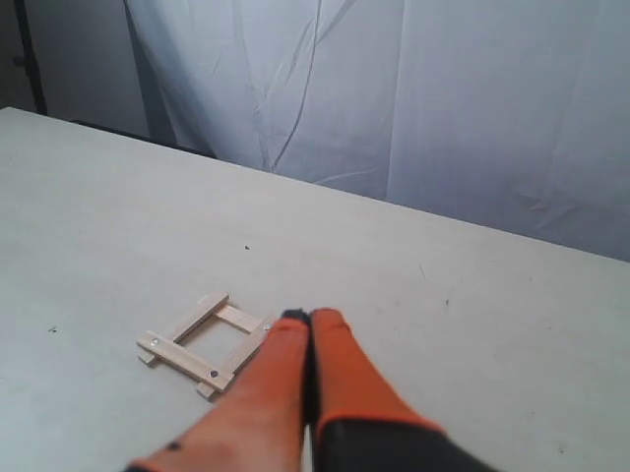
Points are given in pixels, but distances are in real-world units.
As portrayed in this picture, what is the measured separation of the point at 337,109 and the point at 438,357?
0.48m

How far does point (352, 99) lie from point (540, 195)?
1.089 ft

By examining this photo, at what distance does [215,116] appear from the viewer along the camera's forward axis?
983 millimetres

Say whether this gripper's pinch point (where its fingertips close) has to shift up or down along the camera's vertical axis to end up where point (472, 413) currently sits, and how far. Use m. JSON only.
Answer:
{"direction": "down", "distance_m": 0.149}

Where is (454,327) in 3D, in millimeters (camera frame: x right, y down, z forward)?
(153, 123, 529)

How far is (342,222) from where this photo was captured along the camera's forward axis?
0.69m

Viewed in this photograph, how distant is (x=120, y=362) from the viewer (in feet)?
1.59

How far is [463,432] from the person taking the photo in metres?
0.43

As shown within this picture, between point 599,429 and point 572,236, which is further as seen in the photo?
point 572,236

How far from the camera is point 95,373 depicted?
473 millimetres

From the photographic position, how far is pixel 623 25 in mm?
592

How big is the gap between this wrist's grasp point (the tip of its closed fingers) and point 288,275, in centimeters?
48.0

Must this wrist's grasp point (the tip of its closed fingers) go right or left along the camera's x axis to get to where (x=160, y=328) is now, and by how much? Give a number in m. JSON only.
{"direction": "left", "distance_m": 0.163}

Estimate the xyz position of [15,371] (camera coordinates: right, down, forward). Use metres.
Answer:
(-0.288, 0.151, 0.472)

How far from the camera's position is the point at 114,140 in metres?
0.91

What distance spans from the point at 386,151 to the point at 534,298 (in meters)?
0.36

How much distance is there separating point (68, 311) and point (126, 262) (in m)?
0.09

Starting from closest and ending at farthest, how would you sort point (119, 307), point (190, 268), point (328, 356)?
point (328, 356) → point (119, 307) → point (190, 268)

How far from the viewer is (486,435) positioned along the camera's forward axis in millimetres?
427

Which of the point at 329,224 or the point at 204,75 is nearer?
the point at 329,224

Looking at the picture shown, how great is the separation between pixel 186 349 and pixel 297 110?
518mm

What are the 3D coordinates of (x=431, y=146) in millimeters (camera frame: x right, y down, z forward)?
(192, -112, 789)

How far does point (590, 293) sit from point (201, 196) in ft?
1.78

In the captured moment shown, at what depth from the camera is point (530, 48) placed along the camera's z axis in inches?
25.67

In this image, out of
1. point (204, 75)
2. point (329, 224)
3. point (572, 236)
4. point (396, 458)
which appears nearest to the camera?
point (396, 458)

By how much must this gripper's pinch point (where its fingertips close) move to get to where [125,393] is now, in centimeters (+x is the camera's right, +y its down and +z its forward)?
(-17.4, 13.4, 33.4)

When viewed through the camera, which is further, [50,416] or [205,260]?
[205,260]
